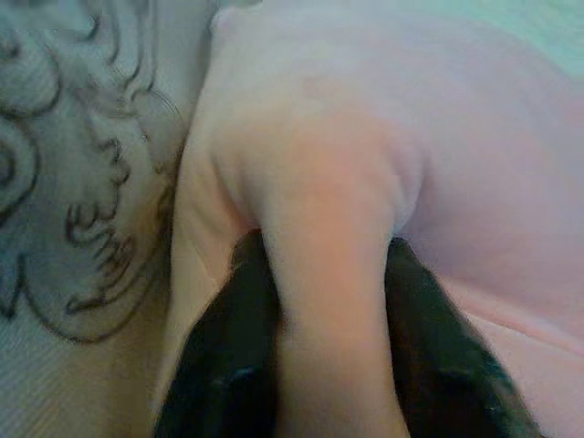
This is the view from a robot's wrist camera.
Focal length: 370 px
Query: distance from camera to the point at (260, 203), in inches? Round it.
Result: ~3 in
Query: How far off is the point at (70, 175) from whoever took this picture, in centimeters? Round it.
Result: ~8 cm
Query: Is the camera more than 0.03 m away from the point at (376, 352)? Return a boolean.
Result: true
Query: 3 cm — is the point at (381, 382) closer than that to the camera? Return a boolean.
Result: false
